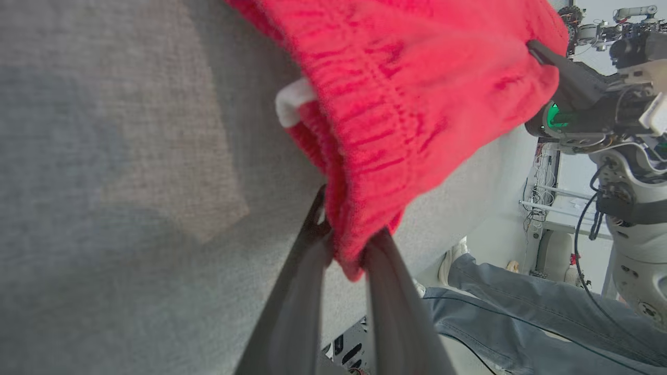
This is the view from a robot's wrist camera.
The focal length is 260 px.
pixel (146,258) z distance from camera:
7.5 centimeters
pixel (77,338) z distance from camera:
6.7 centimeters
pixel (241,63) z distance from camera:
8.1 centimeters
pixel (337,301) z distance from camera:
15.5 centimeters
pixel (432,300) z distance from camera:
83.4 centimeters
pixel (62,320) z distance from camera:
6.4 centimeters
